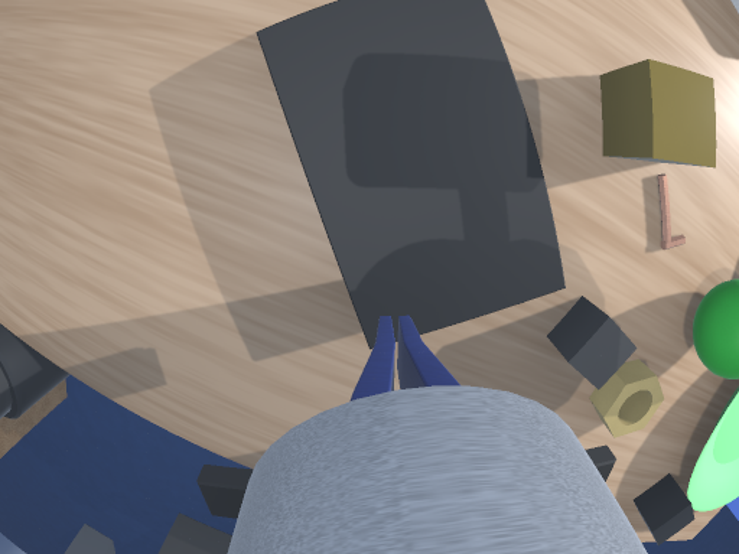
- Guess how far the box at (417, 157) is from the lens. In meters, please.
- It's roughly 0.138 m from the lens.
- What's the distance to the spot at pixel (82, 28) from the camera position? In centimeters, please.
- I'd estimate 13.9 cm.
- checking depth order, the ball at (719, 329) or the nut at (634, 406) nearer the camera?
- The ball sits closer.
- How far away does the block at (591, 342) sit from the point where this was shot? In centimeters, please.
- 15.1 cm or so.
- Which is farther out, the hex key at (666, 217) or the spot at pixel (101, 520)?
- Probably the spot at pixel (101, 520).
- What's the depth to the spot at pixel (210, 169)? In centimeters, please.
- Roughly 16.3 cm.
